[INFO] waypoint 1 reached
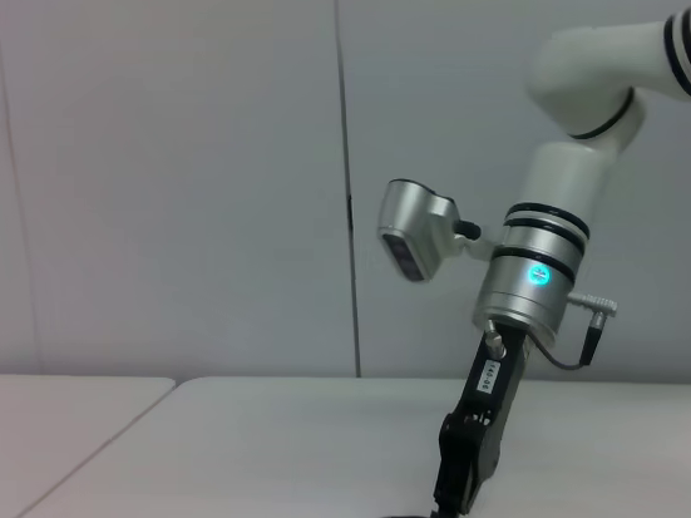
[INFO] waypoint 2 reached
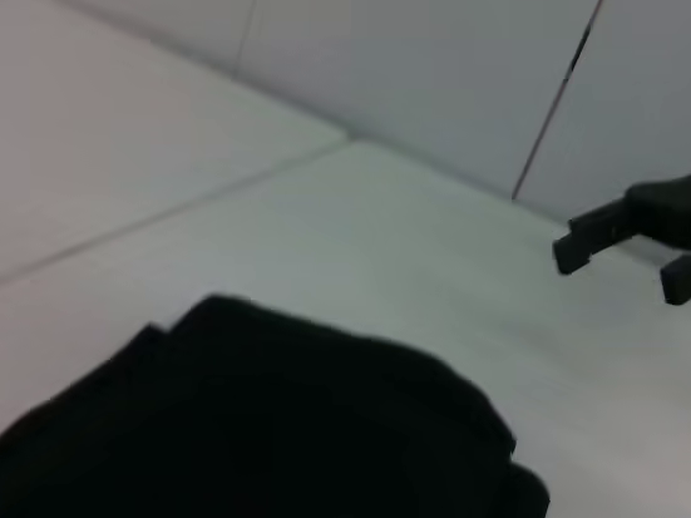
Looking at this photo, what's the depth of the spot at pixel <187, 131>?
30.6 inches
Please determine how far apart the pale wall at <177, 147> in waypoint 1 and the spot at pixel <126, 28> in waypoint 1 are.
5.4 inches
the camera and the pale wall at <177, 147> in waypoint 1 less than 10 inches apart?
no
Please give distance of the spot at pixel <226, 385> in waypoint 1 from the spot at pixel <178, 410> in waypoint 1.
3.2 inches
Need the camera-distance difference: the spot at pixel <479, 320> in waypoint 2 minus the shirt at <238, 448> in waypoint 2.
8.7 inches
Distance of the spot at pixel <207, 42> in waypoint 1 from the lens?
32.4 inches
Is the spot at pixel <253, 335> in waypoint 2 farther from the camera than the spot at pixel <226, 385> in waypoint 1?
no
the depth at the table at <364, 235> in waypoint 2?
26.9 inches
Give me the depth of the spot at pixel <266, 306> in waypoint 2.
19.8 inches
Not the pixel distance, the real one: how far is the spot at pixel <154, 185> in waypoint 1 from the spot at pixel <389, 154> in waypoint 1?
10.6 inches
